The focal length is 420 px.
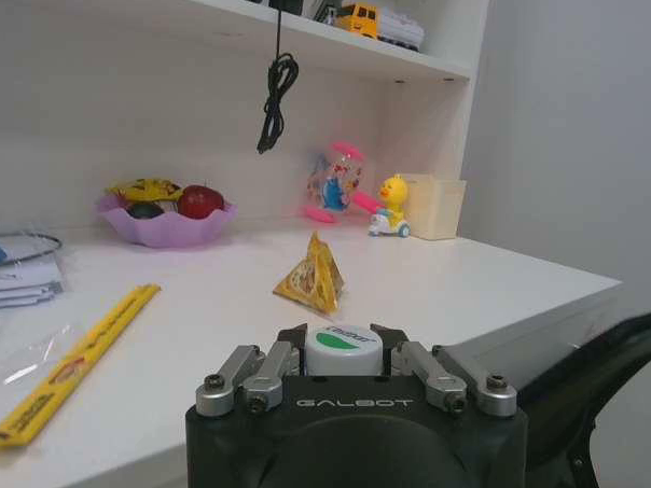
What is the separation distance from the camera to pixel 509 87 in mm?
1114

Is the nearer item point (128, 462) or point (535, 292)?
point (128, 462)

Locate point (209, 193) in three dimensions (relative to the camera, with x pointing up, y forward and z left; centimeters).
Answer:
(8.4, 69.2, 19.1)

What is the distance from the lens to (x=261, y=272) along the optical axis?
22.20 inches

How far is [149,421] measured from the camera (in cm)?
26.2

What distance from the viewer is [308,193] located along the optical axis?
959mm

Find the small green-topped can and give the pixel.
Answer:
(345, 346)

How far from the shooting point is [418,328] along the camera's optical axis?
43.4 cm

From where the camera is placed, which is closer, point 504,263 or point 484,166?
point 504,263

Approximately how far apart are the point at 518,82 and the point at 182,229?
0.95 meters

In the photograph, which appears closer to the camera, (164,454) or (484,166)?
(164,454)

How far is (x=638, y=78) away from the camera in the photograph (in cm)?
91.5

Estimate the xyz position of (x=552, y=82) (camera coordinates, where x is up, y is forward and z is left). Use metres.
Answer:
(0.400, 1.038, -0.561)

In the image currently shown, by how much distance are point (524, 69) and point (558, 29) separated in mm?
110

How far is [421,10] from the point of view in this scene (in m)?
0.94

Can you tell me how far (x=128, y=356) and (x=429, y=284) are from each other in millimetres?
388

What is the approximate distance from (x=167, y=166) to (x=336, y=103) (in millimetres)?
411

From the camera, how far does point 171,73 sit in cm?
72.7
